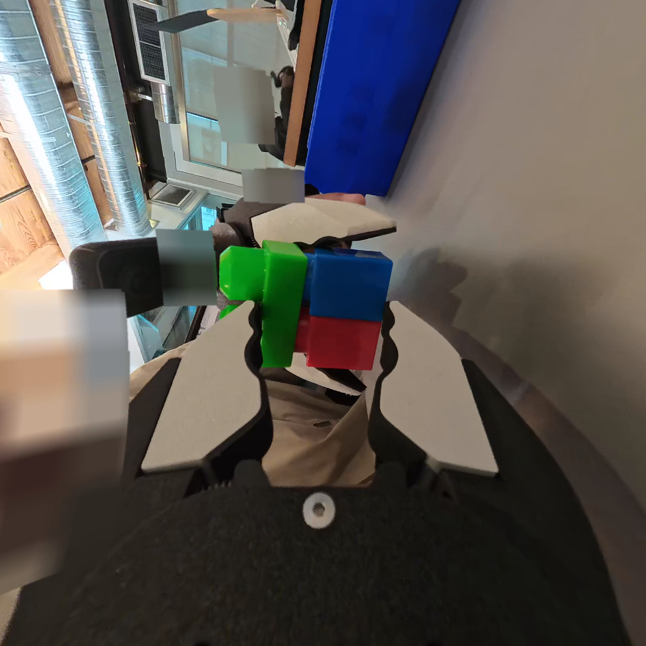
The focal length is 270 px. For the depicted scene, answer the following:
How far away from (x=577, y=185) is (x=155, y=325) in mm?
4599

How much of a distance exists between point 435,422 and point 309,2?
0.765m

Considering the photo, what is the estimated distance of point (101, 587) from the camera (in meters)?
0.040

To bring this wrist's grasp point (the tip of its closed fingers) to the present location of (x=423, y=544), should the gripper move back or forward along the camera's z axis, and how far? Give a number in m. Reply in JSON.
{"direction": "back", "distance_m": 0.098}

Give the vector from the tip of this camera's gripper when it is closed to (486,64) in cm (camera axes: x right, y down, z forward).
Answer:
(10.9, -16.2, 3.6)

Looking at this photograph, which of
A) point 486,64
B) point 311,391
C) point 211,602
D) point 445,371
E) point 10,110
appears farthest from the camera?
point 10,110

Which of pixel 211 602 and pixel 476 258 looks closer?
pixel 211 602

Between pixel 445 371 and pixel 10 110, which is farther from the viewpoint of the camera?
pixel 10 110

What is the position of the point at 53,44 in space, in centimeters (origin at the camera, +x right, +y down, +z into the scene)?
(-254.2, -262.8, 255.8)

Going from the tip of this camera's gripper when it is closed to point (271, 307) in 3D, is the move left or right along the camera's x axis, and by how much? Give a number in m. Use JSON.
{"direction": "left", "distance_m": 0.025}

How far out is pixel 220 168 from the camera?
15.919 feet

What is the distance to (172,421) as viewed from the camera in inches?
2.72

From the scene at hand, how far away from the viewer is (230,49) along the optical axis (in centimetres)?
378.2

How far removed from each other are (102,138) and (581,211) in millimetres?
3952

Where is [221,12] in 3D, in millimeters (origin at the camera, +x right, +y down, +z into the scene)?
(-318, -977, 853)

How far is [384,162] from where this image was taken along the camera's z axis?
12.00 inches

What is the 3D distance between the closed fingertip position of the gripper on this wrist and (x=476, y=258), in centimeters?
9.5

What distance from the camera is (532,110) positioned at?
0.446 ft

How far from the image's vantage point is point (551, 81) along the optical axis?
128 millimetres

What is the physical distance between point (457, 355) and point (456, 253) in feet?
0.362

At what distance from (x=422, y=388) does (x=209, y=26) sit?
18.145ft

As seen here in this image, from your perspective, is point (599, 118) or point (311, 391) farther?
point (311, 391)

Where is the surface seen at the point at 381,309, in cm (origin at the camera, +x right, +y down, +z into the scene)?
(3.0, -0.7, 13.9)

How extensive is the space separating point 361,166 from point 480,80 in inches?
5.37

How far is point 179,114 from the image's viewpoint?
388.4 cm

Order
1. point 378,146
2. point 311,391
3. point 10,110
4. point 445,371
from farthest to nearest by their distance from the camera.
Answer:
1. point 10,110
2. point 311,391
3. point 378,146
4. point 445,371

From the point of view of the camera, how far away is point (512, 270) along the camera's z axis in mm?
131
